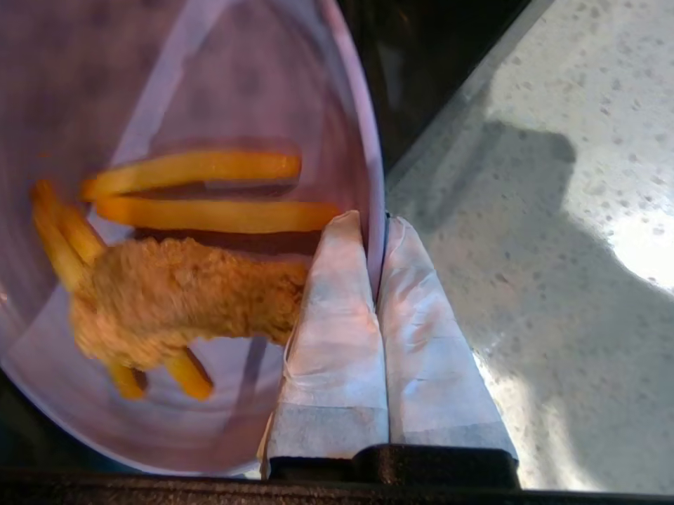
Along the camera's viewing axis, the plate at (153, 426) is 17.0 centimetres out.
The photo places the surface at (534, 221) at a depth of 16.7 centimetres.
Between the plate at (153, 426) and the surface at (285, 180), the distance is 10.7 centimetres.
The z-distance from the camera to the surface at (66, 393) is 17.6 centimetres.
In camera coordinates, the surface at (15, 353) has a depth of 17.8 centimetres.
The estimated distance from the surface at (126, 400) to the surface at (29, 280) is 6.6 centimetres.
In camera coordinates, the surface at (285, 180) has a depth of 14.8 centimetres.
